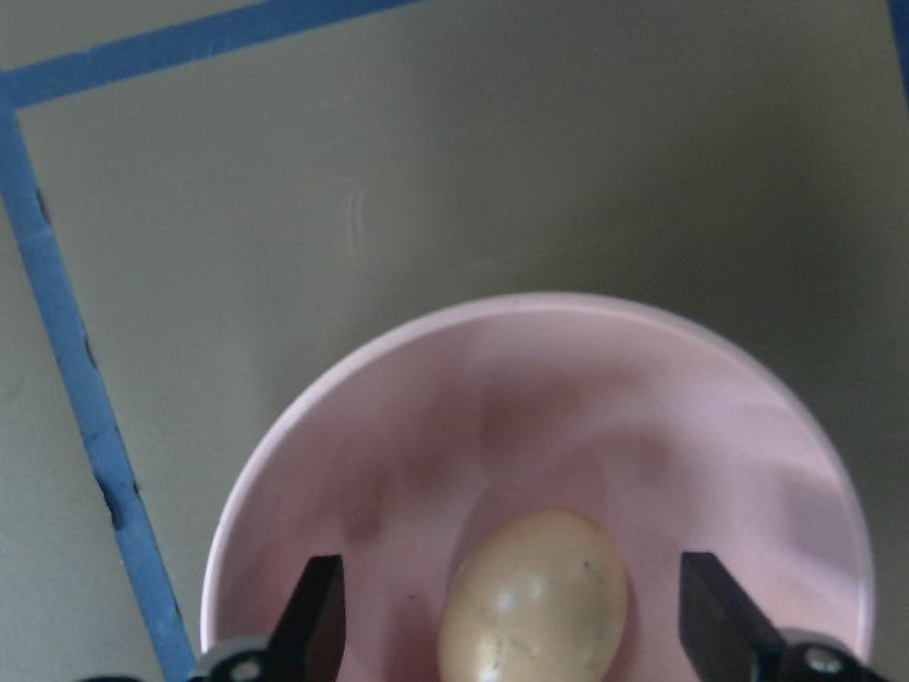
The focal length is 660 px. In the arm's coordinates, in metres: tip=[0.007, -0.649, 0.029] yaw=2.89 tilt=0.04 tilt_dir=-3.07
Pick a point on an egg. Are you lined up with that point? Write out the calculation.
Egg: at (537, 597)
Where the gripper would land: (509, 579)
Error right in the image ≈ 0.005 m
Error up in the image ≈ -0.001 m
Image right, in the arm's axes = (cos(yaw), sin(yaw)) = (cos(2.89), sin(2.89)) = (-0.969, 0.249)
Image up, in the arm's axes = (-sin(yaw), cos(yaw)) = (-0.249, -0.969)
Move = error right * image right + error up * image up = 0.005 * (-0.969, 0.249) + (-0.001) * (-0.249, -0.969) = (-0.005, 0.002) m
Goal = tip + move = (0.007, -0.649) + (-0.005, 0.002) = (0.002, -0.647) m
Distance to move = sqrt((-0.005)^2 + 0.002^2) = 0.005 m
Lined up (within 0.02 m)? 0.005 < 0.02, so yes
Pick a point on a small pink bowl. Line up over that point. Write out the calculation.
Small pink bowl: at (357, 425)
Where the gripper would land: (509, 579)
Error right in the image ≈ -0.035 m
Error up in the image ≈ 0.041 m
Image right, in the arm's axes = (cos(yaw), sin(yaw)) = (cos(2.89), sin(2.89)) = (-0.969, 0.249)
Image up, in the arm's axes = (-sin(yaw), cos(yaw)) = (-0.249, -0.969)
Move = error right * image right + error up * image up = -0.035 * (-0.969, 0.249) + 0.041 * (-0.249, -0.969) = (0.024, -0.048) m
Goal = tip + move = (0.007, -0.649) + (0.024, -0.048) = (0.031, -0.697) m
Distance to move = sqrt(0.024^2 + (-0.048)^2) = 0.054 m
Lined up before moving (within 0.02 m)? 0.054 >= 0.02, so no
